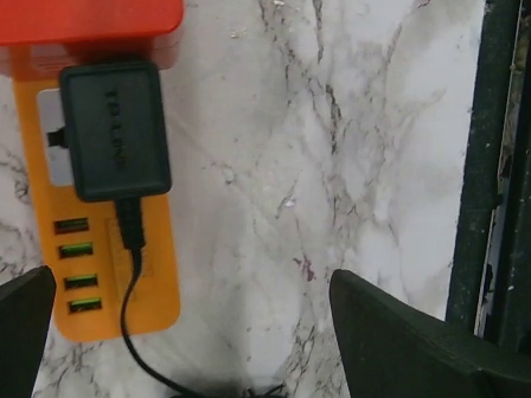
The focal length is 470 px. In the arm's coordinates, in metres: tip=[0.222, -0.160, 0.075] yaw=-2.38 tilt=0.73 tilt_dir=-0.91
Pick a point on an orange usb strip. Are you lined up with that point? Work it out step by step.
Orange usb strip: pixel (85, 255)
Spot straight below the gripper: (184, 244)
Offset right in the image: about -0.038 m
Offset up in the image: about 0.002 m
Image right, in the arm's axes = (cos(yaw), sin(yaw)) = (cos(-2.38), sin(-2.38)) = (-0.724, -0.690)
Image up, in the arm's axes = (-sin(yaw), cos(yaw)) = (0.690, -0.724)
Move = offset right * image right + offset up * image up = -0.038 * (-0.724, -0.690) + 0.002 * (0.690, -0.724) = (0.029, 0.025) m
Target = tip + move = (0.222, -0.160) + (0.029, 0.025) = (0.251, -0.135) m
Length of the move = sqrt(0.029^2 + 0.025^2) = 0.038 m
Lined up (within 0.02 m)? 0.038 >= 0.02, so no
